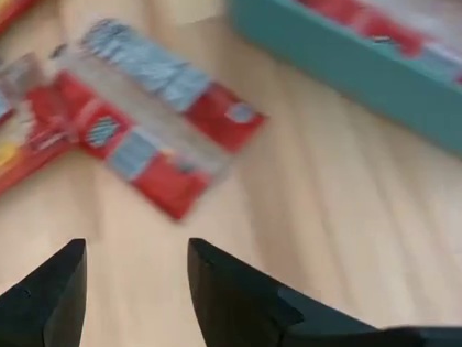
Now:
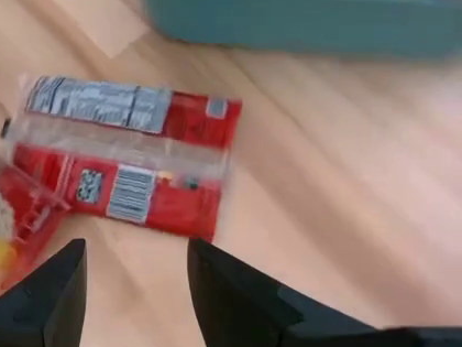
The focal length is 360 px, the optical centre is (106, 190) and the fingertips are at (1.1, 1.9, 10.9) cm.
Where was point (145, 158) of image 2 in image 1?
[159, 129]
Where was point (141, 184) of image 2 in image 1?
[143, 149]
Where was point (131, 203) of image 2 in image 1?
[128, 160]
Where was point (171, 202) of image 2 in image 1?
[160, 175]
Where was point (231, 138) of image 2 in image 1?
[241, 145]
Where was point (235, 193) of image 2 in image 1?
[218, 193]
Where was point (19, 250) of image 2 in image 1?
[24, 158]
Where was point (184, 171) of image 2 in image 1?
[184, 155]
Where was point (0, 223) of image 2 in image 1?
[19, 129]
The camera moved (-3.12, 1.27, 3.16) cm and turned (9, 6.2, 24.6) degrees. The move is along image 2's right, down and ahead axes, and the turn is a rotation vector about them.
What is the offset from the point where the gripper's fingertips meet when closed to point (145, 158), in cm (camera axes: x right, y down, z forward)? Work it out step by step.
Same point in image 1: (159, 129)
Lens distortion: small
Corrected for the turn = (159, 129) rotated by (-9, -6.2, -24.6) degrees = (103, 177)
Disparity in x = 103 − 145 = -42 px
Pixels from centre = 103 − 106 = -3 px
Depth = (focal length × move right − pixels from centre × move ahead) ÷ disparity = (360 × (-3.12) − (-3) × 3.16) ÷ (-42) = (-1123.2 − (-9.48)) ÷ (-42) = -1113.72 ÷ (-42) = 26.5 cm
Right of the camera = (x − centre x) × depth ÷ focal length = (145 − 106) × 26.5 ÷ 360 = 2.9 cm
Down from the camera = (y − centre y) × depth ÷ focal length = (158 − 190) × 26.5 ÷ 360 = -2.4 cm
From the fingertips = (right, down, depth) − fingertips = (2.9, -2.4, 26.5) − (1.1, 1.9, 10.9) = (1.8, -4.3, 15.6) cm
Would the fingertips close on that exact spot? no
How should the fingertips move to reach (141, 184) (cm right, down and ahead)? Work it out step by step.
Same point in image 1: (143, 149)
Lens distortion: small
Corrected for the turn = (143, 149) rotated by (-9, -6.2, -24.6) degrees = (97, 201)
Disparity in x = 97 − 141 = -44 px
Pixels from centre = 97 − 106 = -9 px
Depth = (focal length × move right − pixels from centre × move ahead) ÷ disparity = (360 × (-3.12) − (-9) × 3.16) ÷ (-44) = (-1123.2 − (-28.44)) ÷ (-44) = -1094.76 ÷ (-44) = 24.9 cm
Right of the camera = (x − centre x) × depth ÷ focal length = (141 − 106) × 24.9 ÷ 360 = 2.4 cm
Down from the camera = (y − centre y) × depth ÷ focal length = (184 − 190) × 24.9 ÷ 360 = -0.4 cm
From the fingertips = (right, down, depth) − fingertips = (2.4, -0.4, 24.9) − (1.1, 1.9, 10.9) = (1.3, -2.3, 14.0) cm
Would the fingertips close on that exact spot? no
